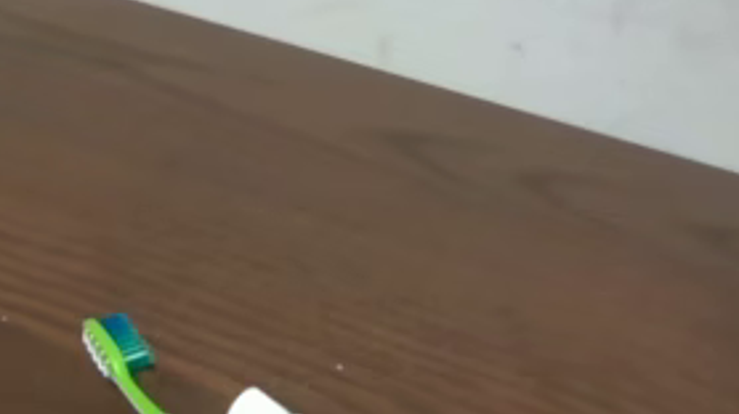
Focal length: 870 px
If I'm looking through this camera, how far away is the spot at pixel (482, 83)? 0.621 m, roughly.
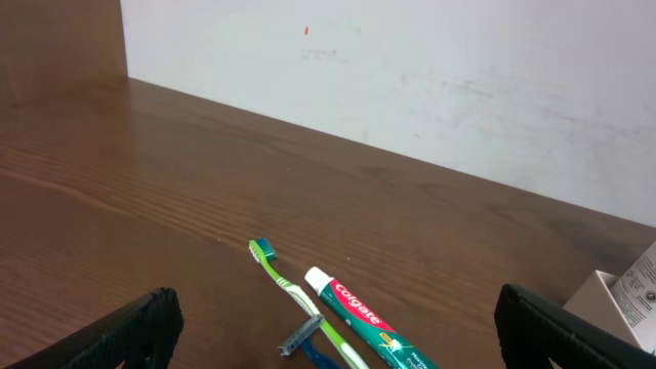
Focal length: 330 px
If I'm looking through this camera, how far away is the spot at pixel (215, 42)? 0.598 m, roughly.
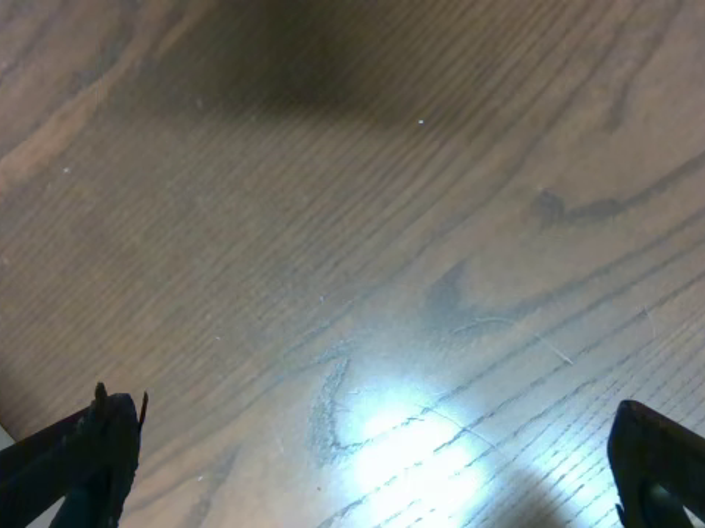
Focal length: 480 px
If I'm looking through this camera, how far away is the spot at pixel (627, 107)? 0.227 m, roughly.
